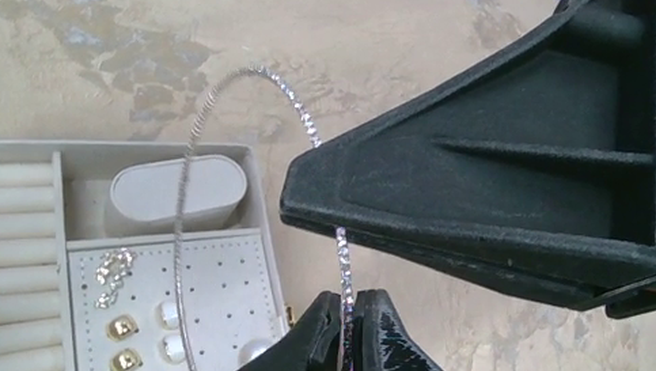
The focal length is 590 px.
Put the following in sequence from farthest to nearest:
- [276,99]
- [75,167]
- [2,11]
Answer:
[276,99] > [2,11] > [75,167]

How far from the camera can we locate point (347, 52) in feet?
1.741

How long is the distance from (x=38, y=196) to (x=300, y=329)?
23.3 cm

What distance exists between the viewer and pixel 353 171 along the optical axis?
128 mm

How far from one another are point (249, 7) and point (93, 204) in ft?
0.815

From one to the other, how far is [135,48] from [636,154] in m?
0.394

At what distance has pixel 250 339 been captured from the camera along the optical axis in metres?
0.301

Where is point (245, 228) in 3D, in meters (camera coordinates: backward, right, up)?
(-0.327, -0.044, -0.024)

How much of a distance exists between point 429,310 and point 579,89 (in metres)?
0.335

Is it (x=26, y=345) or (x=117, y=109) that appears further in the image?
(x=117, y=109)

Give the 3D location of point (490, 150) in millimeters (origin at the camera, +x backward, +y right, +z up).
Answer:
(-129, 37, 8)

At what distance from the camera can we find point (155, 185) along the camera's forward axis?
31.1cm

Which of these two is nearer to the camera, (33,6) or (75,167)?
(75,167)

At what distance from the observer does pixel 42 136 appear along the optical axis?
389 mm

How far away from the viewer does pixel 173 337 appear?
0.944 ft

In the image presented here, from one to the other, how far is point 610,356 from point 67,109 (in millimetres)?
485

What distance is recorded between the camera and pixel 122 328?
28.3cm

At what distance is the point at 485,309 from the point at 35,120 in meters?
0.355

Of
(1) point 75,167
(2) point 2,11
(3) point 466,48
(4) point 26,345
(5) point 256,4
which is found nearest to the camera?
(4) point 26,345

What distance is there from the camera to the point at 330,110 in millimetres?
494

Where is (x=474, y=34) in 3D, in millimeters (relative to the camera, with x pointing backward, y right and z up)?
(-621, 159, 162)

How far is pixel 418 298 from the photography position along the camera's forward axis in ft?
1.472

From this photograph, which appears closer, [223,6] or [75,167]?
[75,167]
